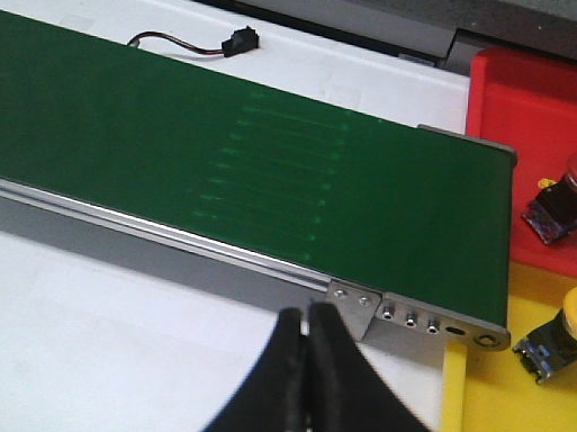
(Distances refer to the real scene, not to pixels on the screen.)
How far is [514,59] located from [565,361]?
0.31 metres

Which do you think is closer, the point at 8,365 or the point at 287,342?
the point at 287,342

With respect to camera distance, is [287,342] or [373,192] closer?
[287,342]

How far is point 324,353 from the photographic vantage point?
0.09 meters

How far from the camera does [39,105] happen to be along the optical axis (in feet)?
1.31

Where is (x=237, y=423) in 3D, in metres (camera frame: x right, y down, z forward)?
(-0.007, 0.027, 0.073)

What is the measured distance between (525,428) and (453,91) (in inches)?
12.75

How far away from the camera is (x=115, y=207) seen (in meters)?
0.35

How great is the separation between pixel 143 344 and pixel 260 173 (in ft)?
0.46

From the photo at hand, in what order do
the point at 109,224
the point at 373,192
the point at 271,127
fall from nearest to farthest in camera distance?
the point at 109,224 < the point at 373,192 < the point at 271,127

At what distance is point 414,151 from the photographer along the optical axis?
410mm

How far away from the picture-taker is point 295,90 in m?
0.53

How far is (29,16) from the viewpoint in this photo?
0.56 meters

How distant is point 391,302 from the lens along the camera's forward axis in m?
0.34

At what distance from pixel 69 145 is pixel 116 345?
0.454ft

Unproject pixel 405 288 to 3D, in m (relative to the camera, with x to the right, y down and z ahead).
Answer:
(0.072, 0.045, 0.342)

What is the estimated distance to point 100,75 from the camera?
0.42 metres

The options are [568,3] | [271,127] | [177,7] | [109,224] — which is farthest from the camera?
[177,7]

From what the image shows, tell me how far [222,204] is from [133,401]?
5.33 inches

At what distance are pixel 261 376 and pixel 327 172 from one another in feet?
1.02

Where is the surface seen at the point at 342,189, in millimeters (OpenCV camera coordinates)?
(38, -18, 383)

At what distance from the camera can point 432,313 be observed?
33.5cm
